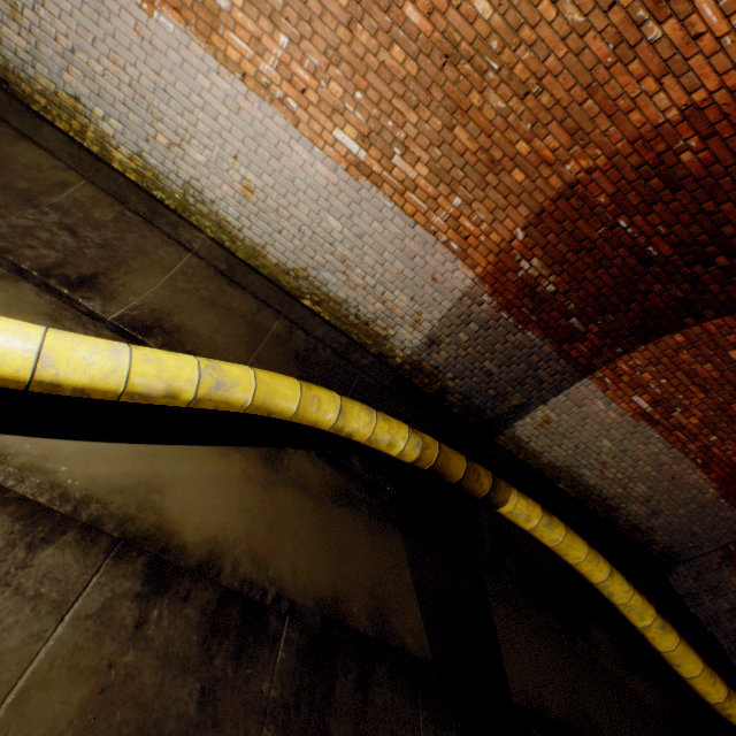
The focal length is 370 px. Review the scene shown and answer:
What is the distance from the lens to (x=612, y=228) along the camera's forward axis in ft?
12.4

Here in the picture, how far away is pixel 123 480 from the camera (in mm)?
2709

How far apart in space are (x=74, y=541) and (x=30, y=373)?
104cm

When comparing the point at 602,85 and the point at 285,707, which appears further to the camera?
the point at 602,85

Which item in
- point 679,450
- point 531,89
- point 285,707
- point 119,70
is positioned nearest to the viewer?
point 285,707

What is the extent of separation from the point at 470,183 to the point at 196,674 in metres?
4.54

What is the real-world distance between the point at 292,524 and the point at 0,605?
6.26 ft

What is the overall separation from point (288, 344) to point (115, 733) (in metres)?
3.51

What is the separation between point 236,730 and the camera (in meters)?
2.03

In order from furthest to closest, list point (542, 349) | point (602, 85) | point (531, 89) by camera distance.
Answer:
point (542, 349), point (531, 89), point (602, 85)

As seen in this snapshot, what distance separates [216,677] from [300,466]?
1.89 meters

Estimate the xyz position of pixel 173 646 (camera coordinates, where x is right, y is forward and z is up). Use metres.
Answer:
(-1.13, 2.13, -1.62)

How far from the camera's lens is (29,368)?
7.22 ft

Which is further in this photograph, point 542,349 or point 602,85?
point 542,349

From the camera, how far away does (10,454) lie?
2.39 meters

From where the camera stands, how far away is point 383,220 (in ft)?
13.6

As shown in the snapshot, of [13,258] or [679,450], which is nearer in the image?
[13,258]

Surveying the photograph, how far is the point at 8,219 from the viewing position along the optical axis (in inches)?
136

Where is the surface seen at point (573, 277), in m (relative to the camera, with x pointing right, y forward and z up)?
(2.35, 4.22, 1.03)

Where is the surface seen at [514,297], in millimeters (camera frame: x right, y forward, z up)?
(1774, 4453, 856)

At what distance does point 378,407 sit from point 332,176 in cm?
284

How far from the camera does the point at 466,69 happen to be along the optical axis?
3209 mm

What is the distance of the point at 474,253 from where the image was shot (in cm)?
423
